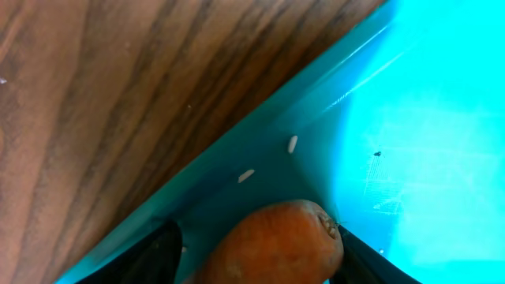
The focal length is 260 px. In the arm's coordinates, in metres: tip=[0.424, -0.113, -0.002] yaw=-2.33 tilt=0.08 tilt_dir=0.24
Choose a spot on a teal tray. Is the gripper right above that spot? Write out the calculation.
Teal tray: at (391, 106)
Going straight down, the gripper lands at: (251, 224)
Error right in the picture ≈ 0.044 m
Error up in the picture ≈ 0.048 m
Picture right, in the arm's axes = (cos(yaw), sin(yaw)) = (cos(-2.33), sin(-2.33)) = (-0.688, -0.725)
Picture up, in the arm's axes = (-sin(yaw), cos(yaw)) = (0.725, -0.688)
Move = error right × picture right + error up × picture up = 0.044 × (-0.688, -0.725) + 0.048 × (0.725, -0.688) = (0.005, -0.065) m
Goal = tip + move = (0.424, -0.113) + (0.005, -0.065) = (0.429, -0.178) m
Length of the move = √(0.005² + (-0.065)²) = 0.065 m
Lined up (within 0.02 m)? 0.065 ≥ 0.02, so no
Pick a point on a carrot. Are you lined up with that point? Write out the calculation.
Carrot: at (281, 248)
Going straight down, the gripper lands at: (251, 224)
Error right in the picture ≈ 0.011 m
Error up in the picture ≈ 0.012 m, ignoring height (the point only appears below the landing spot because of the viewpoint)
Picture right, in the arm's axes = (cos(yaw), sin(yaw)) = (cos(-2.33), sin(-2.33)) = (-0.688, -0.725)
Picture up, in the arm's axes = (-sin(yaw), cos(yaw)) = (0.725, -0.688)
Move = error right × picture right + error up × picture up = 0.011 × (-0.688, -0.725) + 0.012 × (0.725, -0.688) = (0.001, -0.016) m
Goal = tip + move = (0.424, -0.113) + (0.001, -0.016) = (0.425, -0.129) m
Length of the move = √(0.001² + (-0.016)²) = 0.016 m
Lined up (within 0.02 m)? 0.016 < 0.02, so yes
